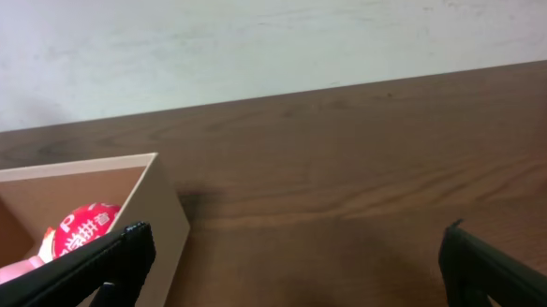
How much do the fingers need to go left or right to get in line with the red toy located at (x=80, y=227)?
Answer:
left by 6.7 in
what's the forward distance to the red toy located at (x=80, y=227) from the fingertips along the approach axis
Answer:
about 4.6 in
